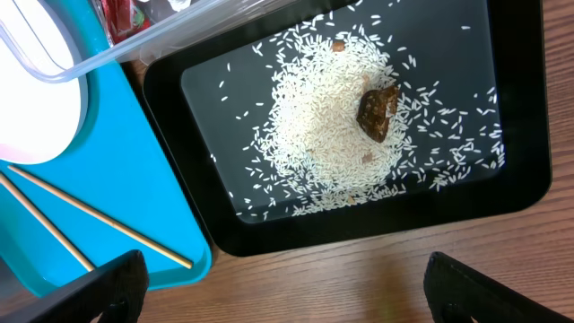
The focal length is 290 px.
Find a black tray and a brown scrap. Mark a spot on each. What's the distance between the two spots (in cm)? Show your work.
Black tray: at (505, 192), depth ≈ 23.4 cm
Brown scrap: at (379, 100), depth ≈ 21.7 cm
Difference in the image plane ≈ 12.9 cm
Depth difference = 23.4 - 21.7 = 1.7 cm
Distance = √(difference in the image plane² + depth difference²) = √(12.9² + 1.7²) = 13.0 cm
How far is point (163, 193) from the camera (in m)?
0.315
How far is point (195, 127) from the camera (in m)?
0.274
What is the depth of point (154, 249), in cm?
34.8
